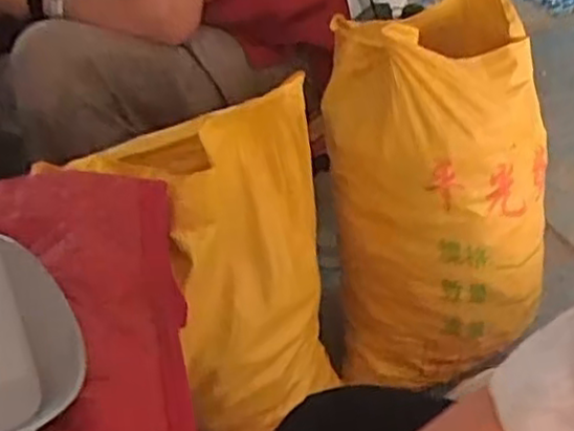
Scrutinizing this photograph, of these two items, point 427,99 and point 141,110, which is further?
point 141,110

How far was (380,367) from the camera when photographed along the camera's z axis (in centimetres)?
100.9

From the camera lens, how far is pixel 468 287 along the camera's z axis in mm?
933

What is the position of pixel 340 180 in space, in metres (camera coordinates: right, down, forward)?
(0.071, -0.043, 0.972)

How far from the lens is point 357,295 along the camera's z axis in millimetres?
992

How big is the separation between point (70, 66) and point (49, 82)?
29 mm

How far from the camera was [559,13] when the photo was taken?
2.04 m

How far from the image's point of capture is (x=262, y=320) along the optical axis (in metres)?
0.85

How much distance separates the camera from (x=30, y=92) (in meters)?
0.93

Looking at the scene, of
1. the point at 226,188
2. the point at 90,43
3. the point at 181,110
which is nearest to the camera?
the point at 226,188

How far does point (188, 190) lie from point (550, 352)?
0.51 meters

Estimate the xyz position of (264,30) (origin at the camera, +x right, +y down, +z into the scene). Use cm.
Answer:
(-2.3, -24.2, 105.2)

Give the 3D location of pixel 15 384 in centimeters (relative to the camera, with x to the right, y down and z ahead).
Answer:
(-16.7, 10.8, 52.1)

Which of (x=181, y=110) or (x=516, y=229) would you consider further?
(x=181, y=110)

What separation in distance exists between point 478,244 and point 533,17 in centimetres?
135.1

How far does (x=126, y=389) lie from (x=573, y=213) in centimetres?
92.4

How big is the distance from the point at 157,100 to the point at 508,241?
1.527 feet

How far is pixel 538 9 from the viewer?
6.756 feet

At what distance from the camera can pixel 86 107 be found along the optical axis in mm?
964

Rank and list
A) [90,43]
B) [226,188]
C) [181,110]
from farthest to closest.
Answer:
[181,110], [90,43], [226,188]

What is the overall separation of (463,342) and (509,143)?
0.920 feet

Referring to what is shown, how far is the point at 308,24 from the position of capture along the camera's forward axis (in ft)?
3.54

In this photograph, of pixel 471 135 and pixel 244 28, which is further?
pixel 244 28
